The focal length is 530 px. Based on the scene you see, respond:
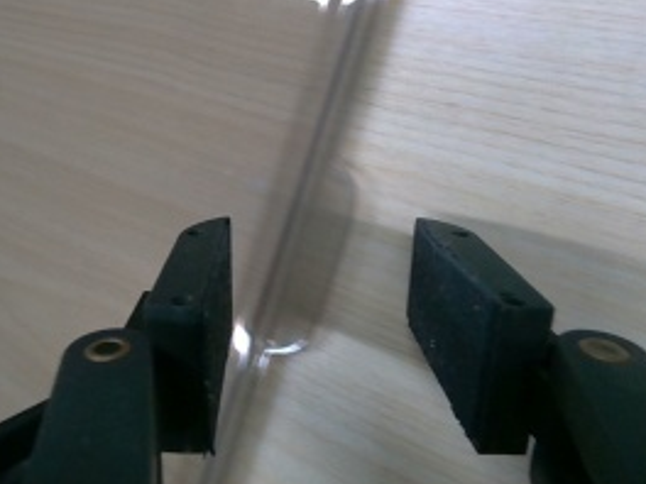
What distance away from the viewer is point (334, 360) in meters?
0.12

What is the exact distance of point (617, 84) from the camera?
0.10 m

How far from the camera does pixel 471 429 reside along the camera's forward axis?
76mm

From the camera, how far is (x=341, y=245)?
0.12 metres

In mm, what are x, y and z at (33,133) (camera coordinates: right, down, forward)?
(-89, -33, 155)

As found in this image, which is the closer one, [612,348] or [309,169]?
[612,348]

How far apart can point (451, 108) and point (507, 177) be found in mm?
18

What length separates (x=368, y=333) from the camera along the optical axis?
11.5 centimetres

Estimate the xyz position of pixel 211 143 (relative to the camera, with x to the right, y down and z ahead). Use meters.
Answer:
(-0.028, -0.025, 0.132)

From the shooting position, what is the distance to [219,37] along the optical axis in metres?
0.13

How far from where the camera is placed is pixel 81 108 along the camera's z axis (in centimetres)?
14.9

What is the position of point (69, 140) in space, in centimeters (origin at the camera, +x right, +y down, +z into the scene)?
(-7.4, -3.0, 14.9)

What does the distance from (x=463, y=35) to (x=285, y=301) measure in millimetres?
69

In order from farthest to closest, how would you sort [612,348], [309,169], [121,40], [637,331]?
[121,40], [309,169], [637,331], [612,348]

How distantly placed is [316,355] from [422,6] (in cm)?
8.0

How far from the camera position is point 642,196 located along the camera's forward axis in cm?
10.0

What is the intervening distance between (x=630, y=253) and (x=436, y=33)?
0.190 feet

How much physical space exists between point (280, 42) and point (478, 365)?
0.09 metres

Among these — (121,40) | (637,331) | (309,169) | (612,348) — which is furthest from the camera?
(121,40)

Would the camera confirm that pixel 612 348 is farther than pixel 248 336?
No

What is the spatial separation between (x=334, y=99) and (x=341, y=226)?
29mm

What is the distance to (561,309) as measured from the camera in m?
0.10
